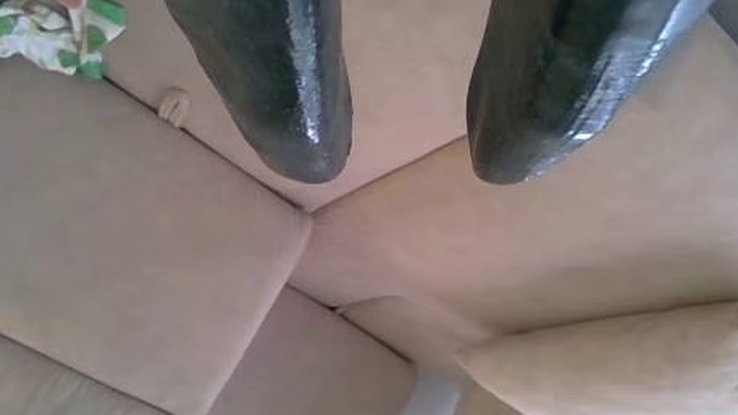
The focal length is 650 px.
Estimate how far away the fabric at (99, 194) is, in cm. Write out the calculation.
Physical size ~ 39.9 cm
Edge pixels: (27, 344), (141, 109)
Apparent size = sqrt((141 - 27)**2 + (344 - 109)**2) = 261 px
Distance from the camera = focal length * physical size / apparent size = 650 * 39.9 / 261 = 99.4 cm
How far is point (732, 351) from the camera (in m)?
0.861
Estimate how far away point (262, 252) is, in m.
1.108
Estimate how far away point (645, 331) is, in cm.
95.0
